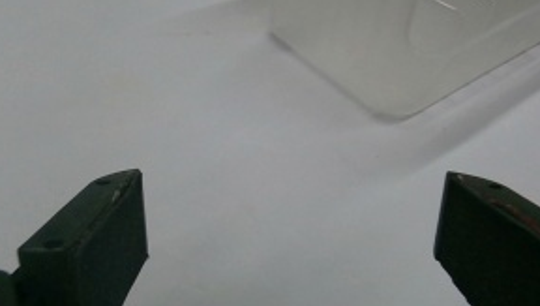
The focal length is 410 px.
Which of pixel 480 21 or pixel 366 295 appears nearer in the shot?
pixel 366 295

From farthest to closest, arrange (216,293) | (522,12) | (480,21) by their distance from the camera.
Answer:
(522,12), (480,21), (216,293)

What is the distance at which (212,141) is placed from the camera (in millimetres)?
225

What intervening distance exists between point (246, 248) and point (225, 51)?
0.155m

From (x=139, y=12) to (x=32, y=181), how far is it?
0.555 feet

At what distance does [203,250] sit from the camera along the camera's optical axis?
17.9 cm

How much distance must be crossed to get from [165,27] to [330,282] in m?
0.220

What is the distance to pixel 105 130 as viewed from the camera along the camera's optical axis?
8.83 inches

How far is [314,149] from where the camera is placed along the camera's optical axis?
228 millimetres

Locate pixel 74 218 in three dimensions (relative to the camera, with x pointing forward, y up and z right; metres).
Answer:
(0.073, -0.012, -0.036)

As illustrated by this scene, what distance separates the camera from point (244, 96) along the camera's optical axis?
10.02 inches

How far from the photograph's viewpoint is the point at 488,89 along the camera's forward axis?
0.926ft

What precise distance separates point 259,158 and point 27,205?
0.117m

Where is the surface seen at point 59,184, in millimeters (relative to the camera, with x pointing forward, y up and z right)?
(196, -16, -105)

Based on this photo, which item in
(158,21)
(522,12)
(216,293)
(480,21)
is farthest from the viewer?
(158,21)

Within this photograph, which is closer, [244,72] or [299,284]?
[299,284]

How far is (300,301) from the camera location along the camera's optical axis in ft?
0.551

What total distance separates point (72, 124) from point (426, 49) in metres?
0.204

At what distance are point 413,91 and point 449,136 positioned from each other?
4.2 cm

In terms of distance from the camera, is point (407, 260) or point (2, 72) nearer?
point (407, 260)

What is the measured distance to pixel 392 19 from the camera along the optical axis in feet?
0.667

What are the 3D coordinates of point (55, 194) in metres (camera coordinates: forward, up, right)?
(0.193, -0.020, -0.105)

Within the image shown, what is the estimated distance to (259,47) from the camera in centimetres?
29.2
